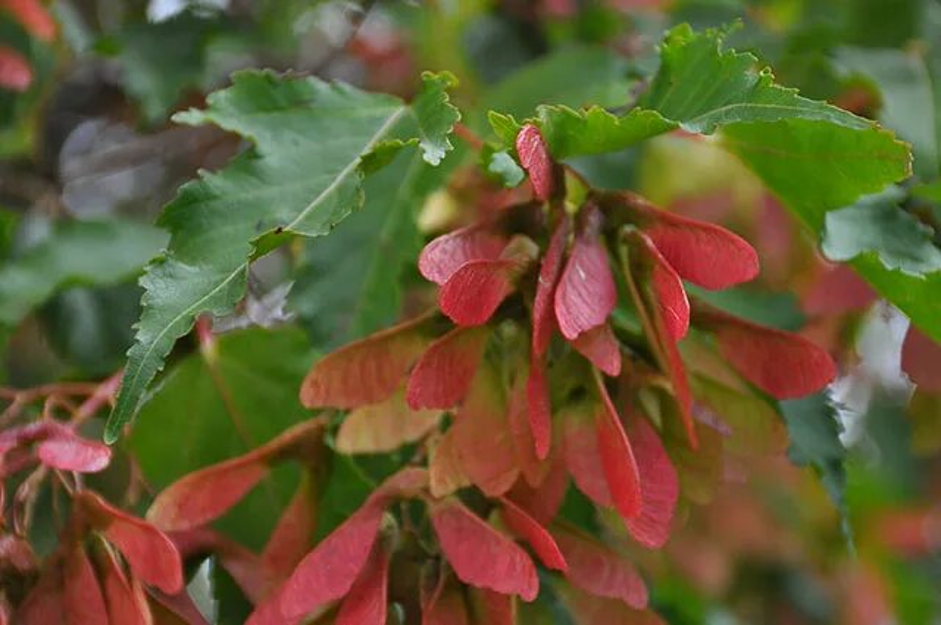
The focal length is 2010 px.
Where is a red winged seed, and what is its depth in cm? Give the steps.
Position in the image: (662, 336)
Opposite edges: (628, 233), (696, 447)
Size in pixels = sqrt((696 - 628)^2 + (447 - 233)^2) = 225 px
Physical size ≈ 2.4 cm
Distance = focal length * physical size / size in pixels = 2010 * 2.4 / 225 = 21.4 cm
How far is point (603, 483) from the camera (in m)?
0.222
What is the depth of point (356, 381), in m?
0.228
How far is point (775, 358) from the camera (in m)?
0.233
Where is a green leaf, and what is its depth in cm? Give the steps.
Position in the image: (268, 197)
Opposite edges: (106, 438), (427, 77)
Size in pixels = sqrt((427 - 106)^2 + (438 - 77)^2) = 483 px
Physical size ≈ 5.6 cm
Distance = focal length * physical size / size in pixels = 2010 * 5.6 / 483 = 23.3 cm
